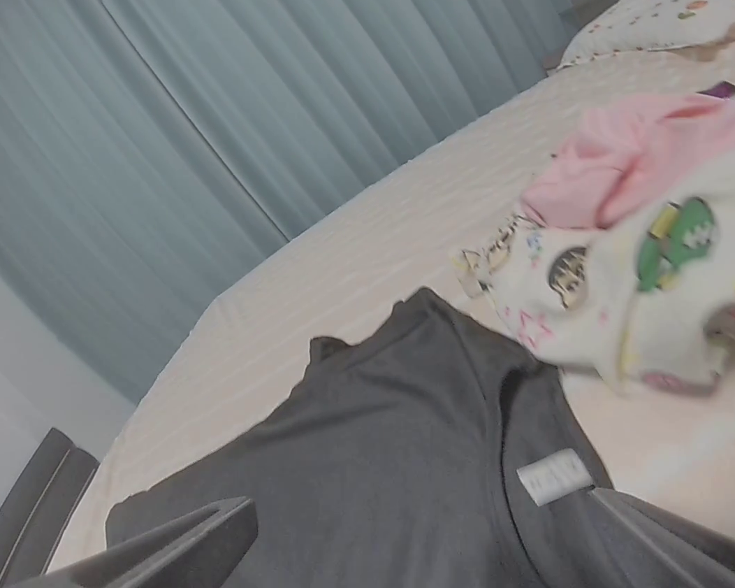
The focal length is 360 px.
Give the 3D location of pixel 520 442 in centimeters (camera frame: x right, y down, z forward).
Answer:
(8.4, 8.2, 17.9)

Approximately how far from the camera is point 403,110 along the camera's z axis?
138.5 cm

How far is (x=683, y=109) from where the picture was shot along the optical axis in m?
0.21

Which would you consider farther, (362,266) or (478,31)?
(478,31)

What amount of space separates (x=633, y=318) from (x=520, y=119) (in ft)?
2.57

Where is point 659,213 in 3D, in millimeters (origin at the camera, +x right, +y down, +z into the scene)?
(123, -37, 123)

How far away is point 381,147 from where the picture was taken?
4.784ft

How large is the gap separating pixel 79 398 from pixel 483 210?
251.9cm

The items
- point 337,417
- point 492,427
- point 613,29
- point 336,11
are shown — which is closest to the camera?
point 492,427

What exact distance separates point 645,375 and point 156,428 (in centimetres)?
79.0

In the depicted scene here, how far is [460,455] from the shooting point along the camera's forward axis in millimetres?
203

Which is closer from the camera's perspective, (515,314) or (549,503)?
(549,503)

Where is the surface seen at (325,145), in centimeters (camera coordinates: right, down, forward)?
(-18.3, -61.6, 145.9)

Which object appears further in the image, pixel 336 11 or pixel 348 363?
pixel 336 11

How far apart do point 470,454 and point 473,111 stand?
1.50 m

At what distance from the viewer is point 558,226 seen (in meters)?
0.21

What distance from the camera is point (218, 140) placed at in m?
1.45

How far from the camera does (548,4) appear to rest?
117.2 cm

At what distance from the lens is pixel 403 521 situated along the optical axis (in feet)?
0.62

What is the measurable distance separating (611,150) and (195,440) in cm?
58.3

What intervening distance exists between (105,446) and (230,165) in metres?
1.84

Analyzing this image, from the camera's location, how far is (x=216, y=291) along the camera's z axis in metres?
1.79

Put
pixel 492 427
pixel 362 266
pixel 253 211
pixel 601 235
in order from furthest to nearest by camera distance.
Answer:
pixel 253 211
pixel 362 266
pixel 492 427
pixel 601 235
